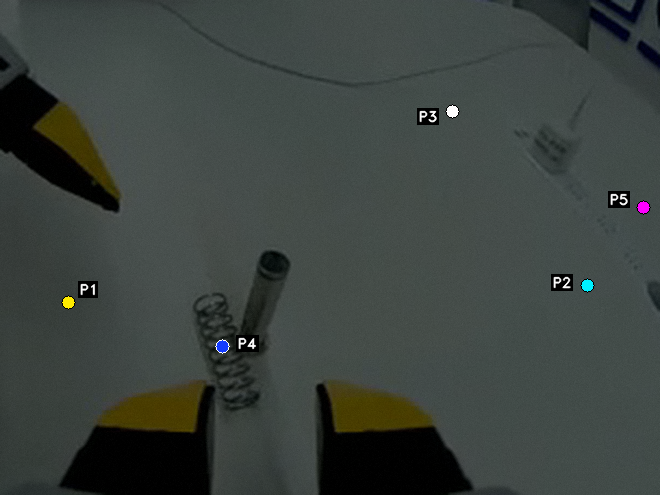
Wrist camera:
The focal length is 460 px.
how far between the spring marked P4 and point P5 ~44.3 cm
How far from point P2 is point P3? ~20.6 cm
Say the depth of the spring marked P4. ~19.1 cm
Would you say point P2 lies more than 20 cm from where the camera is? yes
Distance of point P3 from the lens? ~40.7 cm
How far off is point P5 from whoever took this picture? ~40.5 cm
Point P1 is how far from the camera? ~18.0 cm
